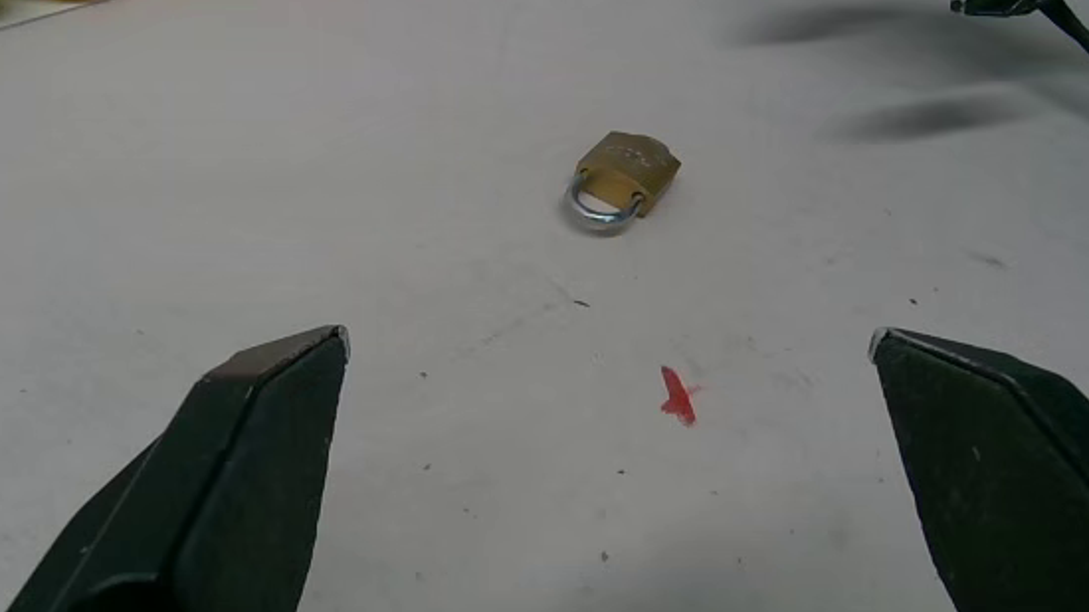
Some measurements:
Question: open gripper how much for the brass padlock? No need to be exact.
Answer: about 23 mm

